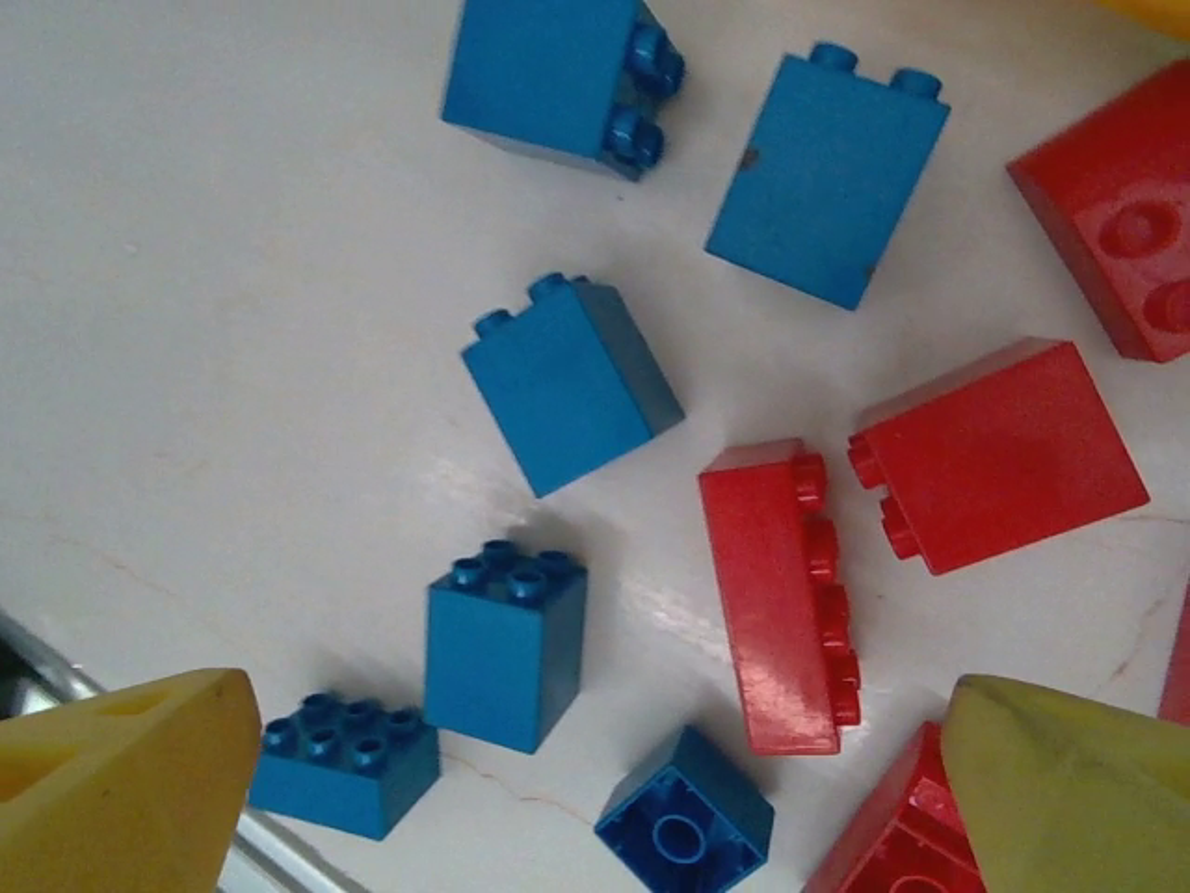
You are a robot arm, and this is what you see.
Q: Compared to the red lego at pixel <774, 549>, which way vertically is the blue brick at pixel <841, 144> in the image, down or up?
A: Up.
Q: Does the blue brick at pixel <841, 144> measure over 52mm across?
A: No.
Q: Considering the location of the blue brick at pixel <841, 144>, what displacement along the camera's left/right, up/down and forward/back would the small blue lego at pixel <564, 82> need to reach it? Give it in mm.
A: Right 51mm, down 19mm, back 16mm.
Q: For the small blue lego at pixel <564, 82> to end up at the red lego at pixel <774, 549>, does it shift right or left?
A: Right.
